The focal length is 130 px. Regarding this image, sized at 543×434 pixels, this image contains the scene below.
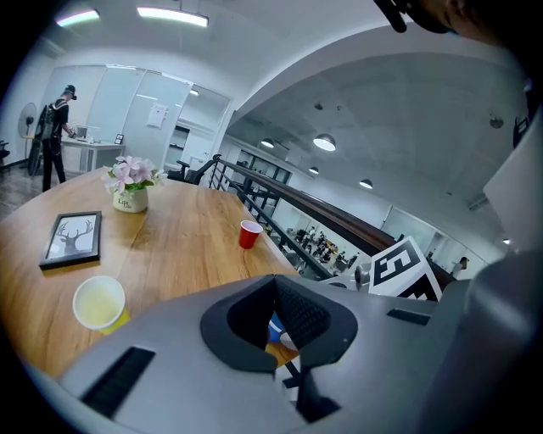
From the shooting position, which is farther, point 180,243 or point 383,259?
point 180,243

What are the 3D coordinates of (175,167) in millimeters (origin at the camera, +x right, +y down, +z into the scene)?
(-3454, -1688, 3815)

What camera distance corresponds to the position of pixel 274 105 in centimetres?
329.2

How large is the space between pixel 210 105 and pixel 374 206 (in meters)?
7.708

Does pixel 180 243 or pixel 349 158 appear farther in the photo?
pixel 349 158

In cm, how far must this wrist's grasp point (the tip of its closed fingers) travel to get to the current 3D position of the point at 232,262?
26.9

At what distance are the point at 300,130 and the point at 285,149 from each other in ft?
4.123

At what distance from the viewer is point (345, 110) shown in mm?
2399

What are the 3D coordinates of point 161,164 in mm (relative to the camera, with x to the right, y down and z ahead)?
(-2365, -1068, 2157)

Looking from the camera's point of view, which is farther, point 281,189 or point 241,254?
point 281,189

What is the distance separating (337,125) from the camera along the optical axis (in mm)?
3144

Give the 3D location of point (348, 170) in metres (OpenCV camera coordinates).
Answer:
(3.538, -2.012, 5.230)

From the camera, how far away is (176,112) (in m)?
1.860

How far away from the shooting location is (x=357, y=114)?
231.0cm

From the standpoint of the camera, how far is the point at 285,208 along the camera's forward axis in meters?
6.696

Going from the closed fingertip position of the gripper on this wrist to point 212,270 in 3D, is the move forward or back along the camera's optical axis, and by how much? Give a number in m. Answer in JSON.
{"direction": "forward", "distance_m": 0.172}

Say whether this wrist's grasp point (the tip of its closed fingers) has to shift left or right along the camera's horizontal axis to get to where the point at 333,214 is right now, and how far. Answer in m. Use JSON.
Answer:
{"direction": "right", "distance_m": 0.228}

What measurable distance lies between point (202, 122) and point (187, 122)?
0.577 meters

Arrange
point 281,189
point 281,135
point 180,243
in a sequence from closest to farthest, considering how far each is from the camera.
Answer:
point 180,243
point 281,189
point 281,135

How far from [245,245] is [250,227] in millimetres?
65

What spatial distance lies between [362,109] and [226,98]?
3.157 meters

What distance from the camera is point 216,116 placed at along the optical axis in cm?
373.0

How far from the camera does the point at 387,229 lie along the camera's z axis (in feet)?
15.169

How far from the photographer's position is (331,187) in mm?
5864

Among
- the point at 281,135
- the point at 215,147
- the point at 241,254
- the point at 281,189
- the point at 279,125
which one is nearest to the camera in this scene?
the point at 241,254

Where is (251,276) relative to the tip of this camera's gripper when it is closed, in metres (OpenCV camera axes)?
(-0.060, 0.111, 0.205)

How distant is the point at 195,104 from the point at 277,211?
596.5cm
